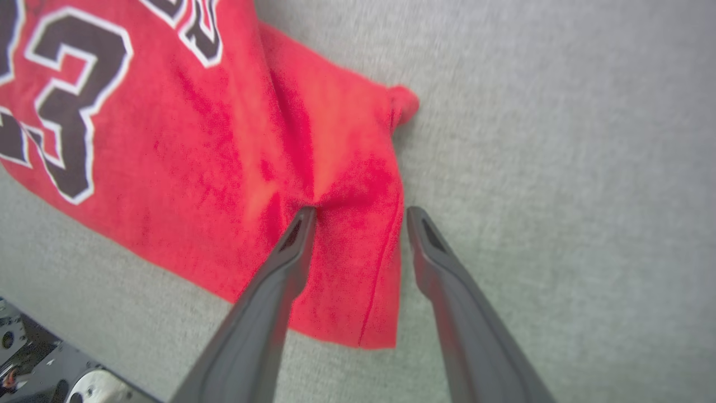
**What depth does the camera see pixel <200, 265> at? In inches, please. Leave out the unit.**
5.0

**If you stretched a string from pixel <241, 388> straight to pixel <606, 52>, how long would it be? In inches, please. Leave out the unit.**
7.8

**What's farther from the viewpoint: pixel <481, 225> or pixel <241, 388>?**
pixel <481, 225>

